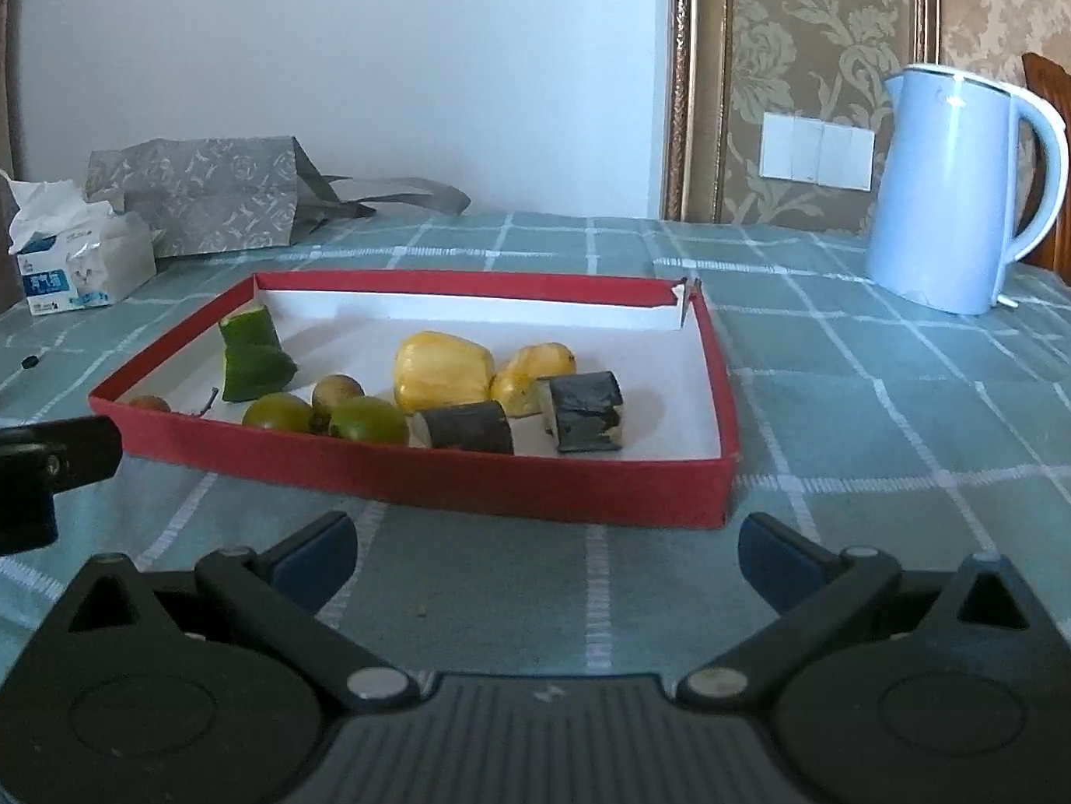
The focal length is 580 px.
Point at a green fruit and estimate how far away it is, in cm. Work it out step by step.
Position in the image: (372, 420)
Edge pixels: (331, 417), (406, 421)
Size in the image = √((406 - 331)² + (421 - 417)²) = 75 px
True size ≈ 3.2 cm
Distance = focal length · true size / size in the image = 580 · 3.2 / 75 = 24.7 cm
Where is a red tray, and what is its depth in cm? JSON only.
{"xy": [670, 477], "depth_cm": 20.3}
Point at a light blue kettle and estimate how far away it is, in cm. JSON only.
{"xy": [943, 245], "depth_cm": 43.8}
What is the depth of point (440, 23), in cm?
70.5
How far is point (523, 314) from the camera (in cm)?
37.7
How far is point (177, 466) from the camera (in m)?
0.241
